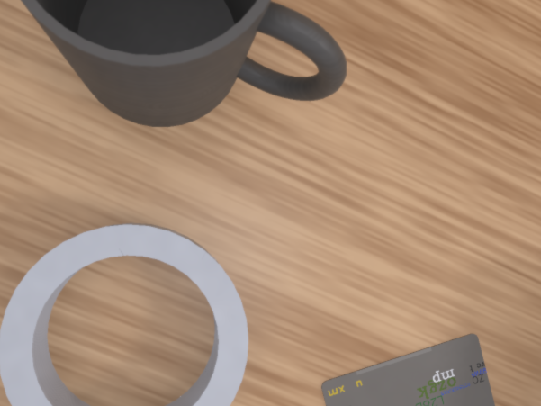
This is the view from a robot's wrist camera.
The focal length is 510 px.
What is the distance between the camera and the card near x=415, y=400? Use a full sentence.
Answer: The photo places the card near x=415, y=400 at a depth of 25.7 cm.
What is the distance between the camera and the mug near x=172, y=23? Use a full sentence.
Answer: The photo places the mug near x=172, y=23 at a depth of 23.5 cm.
What is the distance between the camera and the spot at x=85, y=13? Use a full sentence.
Answer: The photo places the spot at x=85, y=13 at a depth of 22.8 cm.
What is the distance between the camera and the spot at x=38, y=58? Use a full sentence.
Answer: The photo places the spot at x=38, y=58 at a depth of 22.8 cm.
What is the distance between the camera and the spot at x=116, y=338? Use a full sentence.
Answer: The photo places the spot at x=116, y=338 at a depth of 23.3 cm.
What is the distance between the camera and the spot at x=437, y=371? Use a full sentence.
Answer: The photo places the spot at x=437, y=371 at a depth of 26.0 cm.
What's the 3D distance the mug near x=172, y=23 to the card near x=415, y=400? Use a full sentence.
Answer: The mug near x=172, y=23 and the card near x=415, y=400 are 21.9 cm apart.
Find the distance between the spot at x=279, y=114 and the camera. Tell me briefly.
Answer: The spot at x=279, y=114 is at a depth of 24.7 cm.
